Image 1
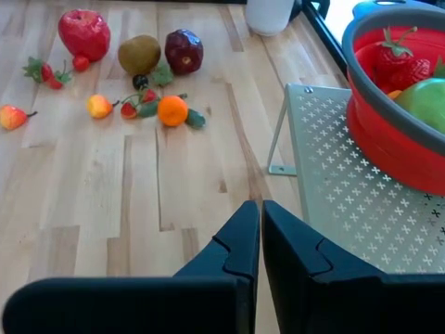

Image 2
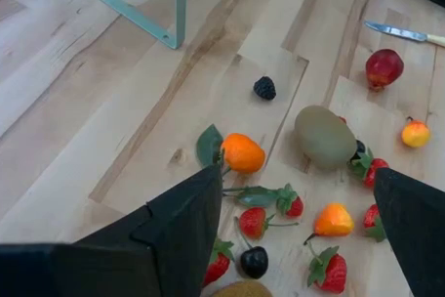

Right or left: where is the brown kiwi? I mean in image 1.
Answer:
left
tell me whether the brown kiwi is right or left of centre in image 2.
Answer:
right
